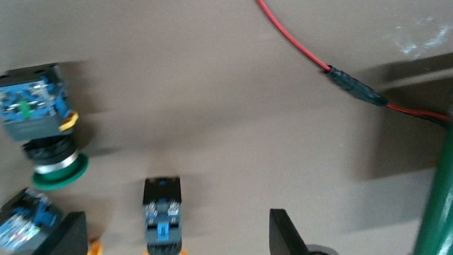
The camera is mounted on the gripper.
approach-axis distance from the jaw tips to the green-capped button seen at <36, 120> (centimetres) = 3.0
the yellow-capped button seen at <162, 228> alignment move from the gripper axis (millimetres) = 18 left; 43 down
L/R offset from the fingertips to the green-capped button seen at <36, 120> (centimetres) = 9.0 left
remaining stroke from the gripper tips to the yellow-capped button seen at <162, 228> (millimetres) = 70
